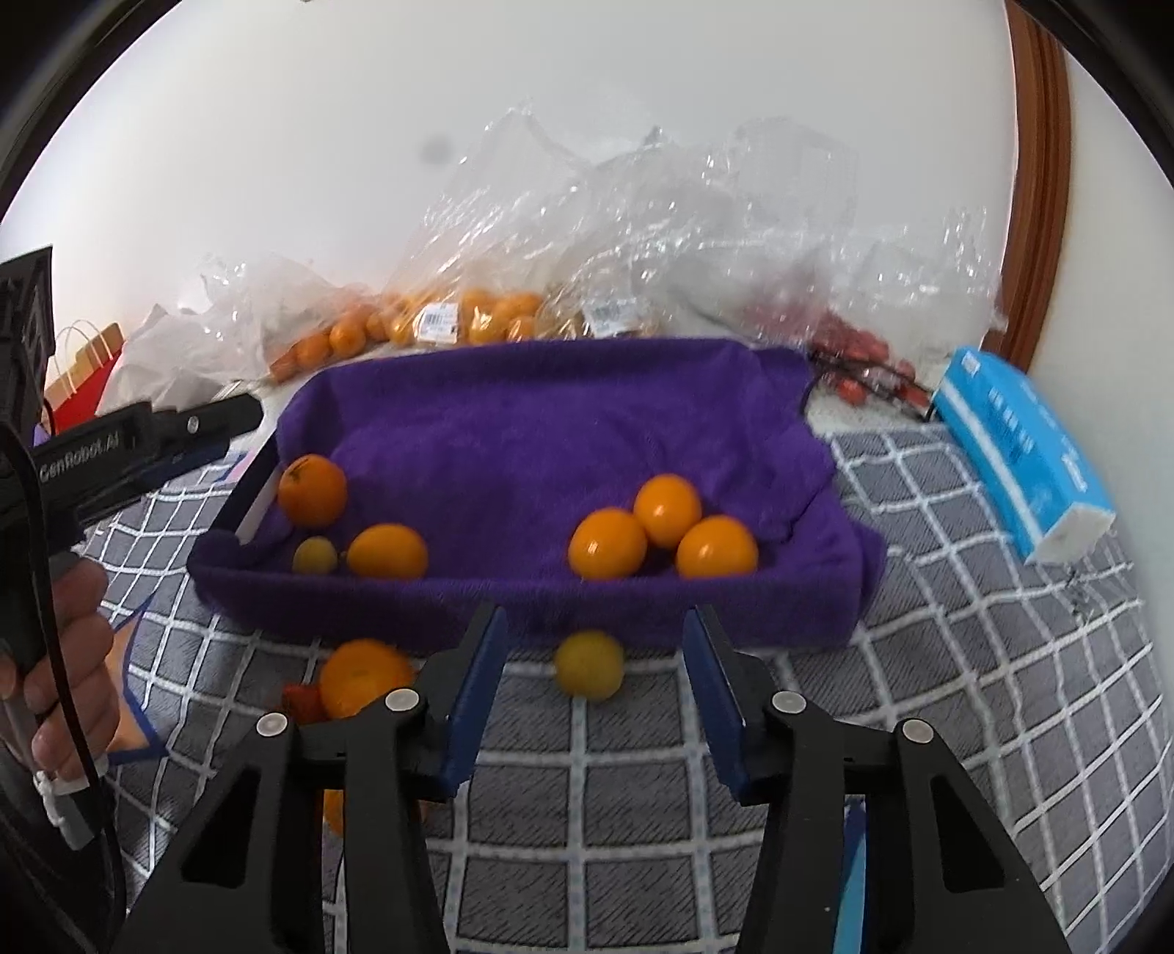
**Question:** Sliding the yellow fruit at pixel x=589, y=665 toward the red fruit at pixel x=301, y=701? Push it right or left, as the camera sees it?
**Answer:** left

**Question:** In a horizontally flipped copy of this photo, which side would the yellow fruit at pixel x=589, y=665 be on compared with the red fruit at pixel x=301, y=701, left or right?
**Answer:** left

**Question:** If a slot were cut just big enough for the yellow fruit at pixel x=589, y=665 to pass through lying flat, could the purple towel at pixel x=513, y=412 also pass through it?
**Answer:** no

